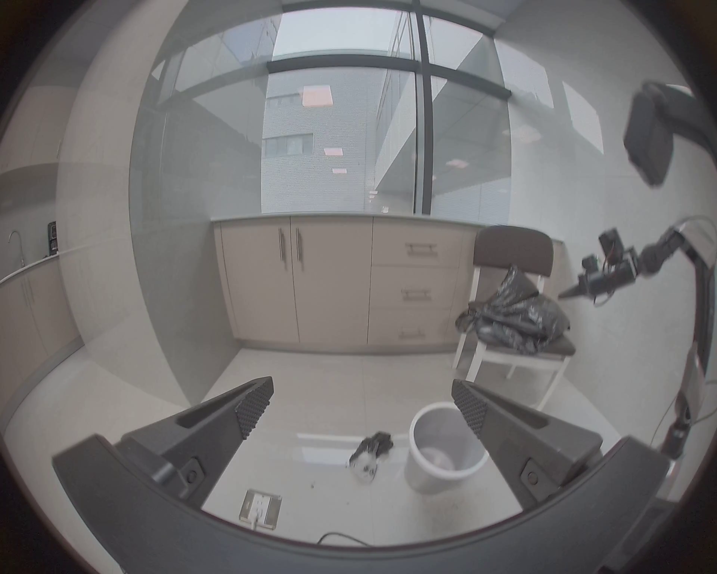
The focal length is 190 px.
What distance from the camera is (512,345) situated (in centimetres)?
47.3

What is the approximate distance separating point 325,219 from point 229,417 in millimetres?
847

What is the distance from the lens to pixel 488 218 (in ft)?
4.373

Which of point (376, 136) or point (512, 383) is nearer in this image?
point (512, 383)

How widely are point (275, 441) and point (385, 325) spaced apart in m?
0.738

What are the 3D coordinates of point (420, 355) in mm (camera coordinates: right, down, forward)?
(383, 424, 1124)

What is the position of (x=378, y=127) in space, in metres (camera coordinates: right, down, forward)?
(0.142, -1.136, 1.134)

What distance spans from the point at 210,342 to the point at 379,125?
1.716 metres

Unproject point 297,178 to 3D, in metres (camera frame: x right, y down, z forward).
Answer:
(-0.433, -0.774, 1.235)

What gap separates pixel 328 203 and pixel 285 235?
59.6 centimetres

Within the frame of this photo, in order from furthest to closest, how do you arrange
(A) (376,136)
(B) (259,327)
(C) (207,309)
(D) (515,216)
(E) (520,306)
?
(D) (515,216) → (A) (376,136) → (B) (259,327) → (C) (207,309) → (E) (520,306)

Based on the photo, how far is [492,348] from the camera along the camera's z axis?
54.3 centimetres

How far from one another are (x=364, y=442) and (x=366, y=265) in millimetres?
721

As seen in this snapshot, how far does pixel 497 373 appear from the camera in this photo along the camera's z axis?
91.8cm

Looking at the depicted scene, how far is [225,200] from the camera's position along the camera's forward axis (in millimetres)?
870

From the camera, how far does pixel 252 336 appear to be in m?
1.013

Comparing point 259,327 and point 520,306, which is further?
point 259,327

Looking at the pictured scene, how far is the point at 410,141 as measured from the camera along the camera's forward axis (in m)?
1.123

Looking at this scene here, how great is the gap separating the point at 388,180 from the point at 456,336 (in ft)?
3.717

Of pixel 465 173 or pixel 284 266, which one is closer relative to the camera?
pixel 284 266

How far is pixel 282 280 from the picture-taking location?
2.985ft

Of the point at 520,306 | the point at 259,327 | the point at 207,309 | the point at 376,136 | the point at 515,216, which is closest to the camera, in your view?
the point at 520,306

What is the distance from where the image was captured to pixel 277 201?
1285 millimetres
